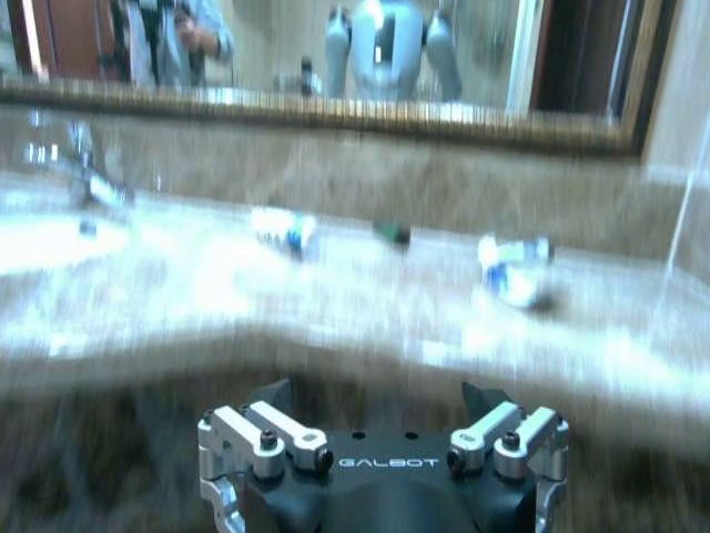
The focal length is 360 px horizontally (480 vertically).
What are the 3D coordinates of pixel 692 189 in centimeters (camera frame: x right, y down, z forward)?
(50.7, -9.7, 54.6)

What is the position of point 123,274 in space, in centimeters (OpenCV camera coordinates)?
(-31.1, 0.0, 47.8)

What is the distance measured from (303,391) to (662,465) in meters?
0.357

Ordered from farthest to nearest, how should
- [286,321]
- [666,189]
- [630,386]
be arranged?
[666,189] > [286,321] > [630,386]

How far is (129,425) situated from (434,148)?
0.543m

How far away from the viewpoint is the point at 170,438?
425 millimetres

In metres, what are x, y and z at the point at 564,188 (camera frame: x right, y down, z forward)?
(0.338, -0.106, 0.593)

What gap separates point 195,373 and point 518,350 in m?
0.352

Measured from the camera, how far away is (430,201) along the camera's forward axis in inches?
25.78

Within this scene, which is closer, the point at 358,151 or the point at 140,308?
the point at 140,308

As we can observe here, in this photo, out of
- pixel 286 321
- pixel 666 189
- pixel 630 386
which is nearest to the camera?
pixel 630 386

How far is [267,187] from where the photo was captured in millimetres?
745

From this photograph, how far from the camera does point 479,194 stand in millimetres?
629

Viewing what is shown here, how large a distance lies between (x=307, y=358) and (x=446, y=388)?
155 mm

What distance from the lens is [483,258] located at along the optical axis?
0.595 metres

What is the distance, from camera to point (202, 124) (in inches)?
30.12

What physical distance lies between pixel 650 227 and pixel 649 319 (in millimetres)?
194

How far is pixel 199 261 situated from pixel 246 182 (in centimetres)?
25.7

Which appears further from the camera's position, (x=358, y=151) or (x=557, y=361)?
(x=358, y=151)

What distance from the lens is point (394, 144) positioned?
2.159 ft

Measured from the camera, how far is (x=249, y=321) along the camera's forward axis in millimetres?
414

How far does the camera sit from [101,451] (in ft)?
1.350

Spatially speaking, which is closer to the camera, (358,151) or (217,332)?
(217,332)
